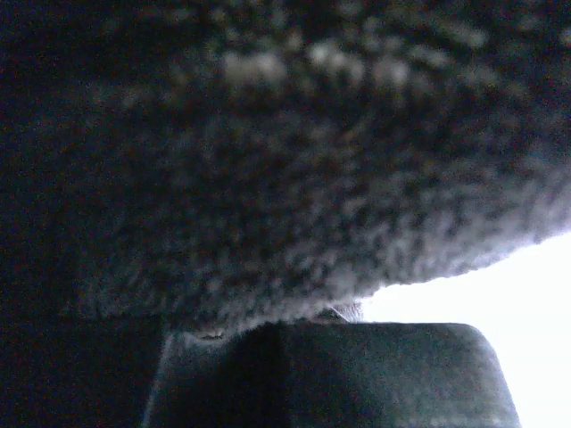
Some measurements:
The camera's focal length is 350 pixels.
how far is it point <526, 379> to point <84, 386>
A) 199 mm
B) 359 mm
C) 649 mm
C) 649 mm
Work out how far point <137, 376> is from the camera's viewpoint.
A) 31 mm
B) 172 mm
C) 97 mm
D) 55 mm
A) 31 mm
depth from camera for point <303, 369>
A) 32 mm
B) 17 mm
A) 32 mm
